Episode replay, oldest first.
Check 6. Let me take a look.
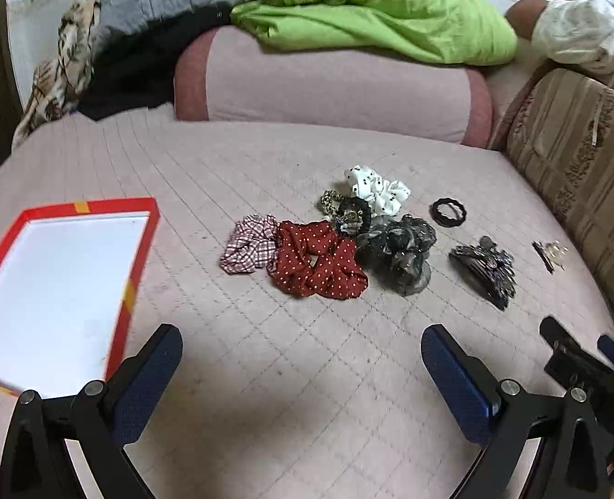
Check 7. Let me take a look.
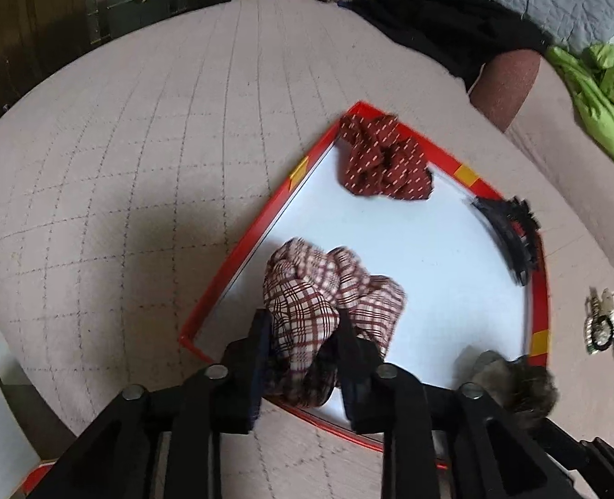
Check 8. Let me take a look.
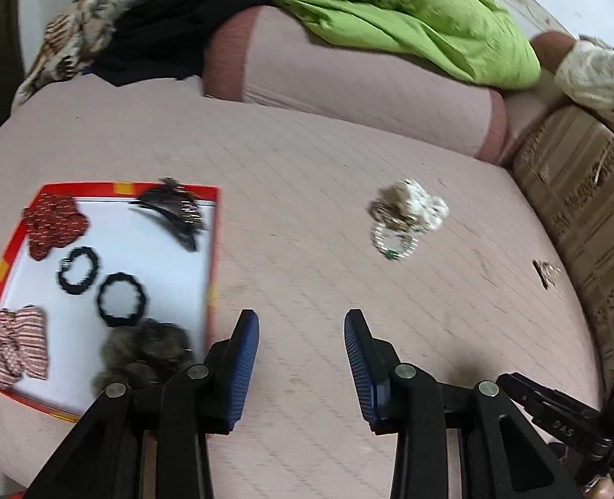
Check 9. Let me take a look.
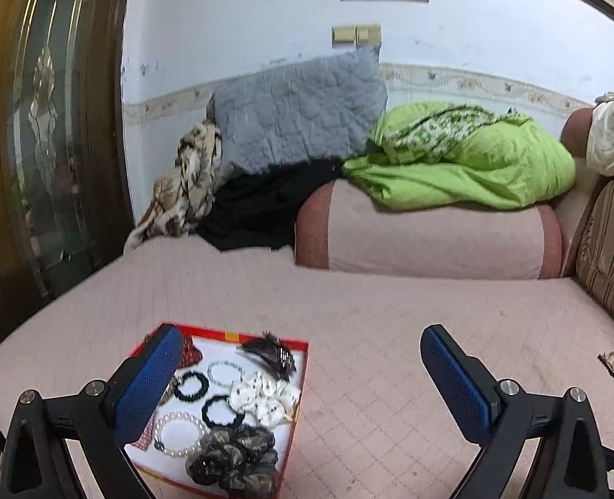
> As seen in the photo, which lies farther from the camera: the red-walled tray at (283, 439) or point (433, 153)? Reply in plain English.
Point (433, 153) is the farther one.
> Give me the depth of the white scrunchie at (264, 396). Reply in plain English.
0.316 m from the camera.
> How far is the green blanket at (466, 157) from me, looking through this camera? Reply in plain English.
The camera is 0.631 m from the green blanket at (466, 157).
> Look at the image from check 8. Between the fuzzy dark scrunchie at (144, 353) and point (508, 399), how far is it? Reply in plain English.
It comes to 0.212 m.
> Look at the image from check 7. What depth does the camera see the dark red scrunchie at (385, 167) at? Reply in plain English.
About 0.199 m.
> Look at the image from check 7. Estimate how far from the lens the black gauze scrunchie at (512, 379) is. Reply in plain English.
The camera is 0.138 m from the black gauze scrunchie at (512, 379).
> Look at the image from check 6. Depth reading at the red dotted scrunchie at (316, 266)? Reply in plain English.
Depth: 0.270 m.
